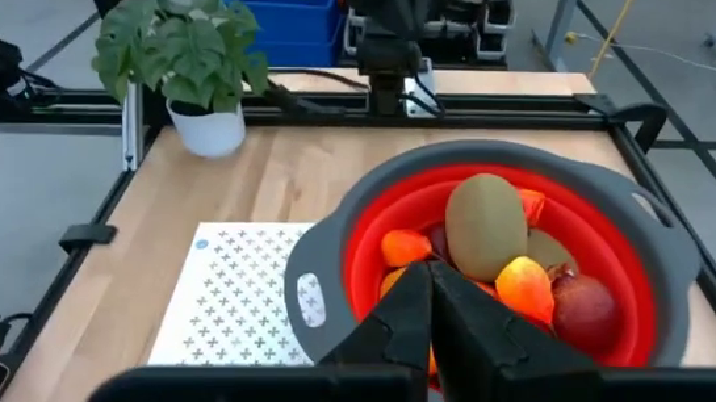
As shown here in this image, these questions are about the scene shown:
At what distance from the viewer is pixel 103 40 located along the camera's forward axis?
1.597 ft

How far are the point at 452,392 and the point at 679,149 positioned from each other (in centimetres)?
247.2

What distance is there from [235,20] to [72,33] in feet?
10.222

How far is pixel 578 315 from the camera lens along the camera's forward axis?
8.96 inches

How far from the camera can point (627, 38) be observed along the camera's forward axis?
2.799m

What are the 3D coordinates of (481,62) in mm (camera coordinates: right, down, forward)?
(658, -734, 2203)

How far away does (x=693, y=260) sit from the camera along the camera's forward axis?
0.229m

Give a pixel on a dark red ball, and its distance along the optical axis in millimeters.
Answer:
(583, 305), 228 millimeters

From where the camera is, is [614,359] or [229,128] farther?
[229,128]

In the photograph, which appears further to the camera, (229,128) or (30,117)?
(30,117)

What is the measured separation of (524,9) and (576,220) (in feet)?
10.521

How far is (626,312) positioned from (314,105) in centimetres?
55.3

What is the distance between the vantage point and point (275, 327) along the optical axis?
0.998 ft

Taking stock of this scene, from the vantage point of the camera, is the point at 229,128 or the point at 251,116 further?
the point at 251,116

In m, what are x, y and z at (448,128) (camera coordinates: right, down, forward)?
(0.149, -0.119, 0.682)

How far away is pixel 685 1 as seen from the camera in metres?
3.212

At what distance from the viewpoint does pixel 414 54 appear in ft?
1.974

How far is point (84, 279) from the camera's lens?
500mm
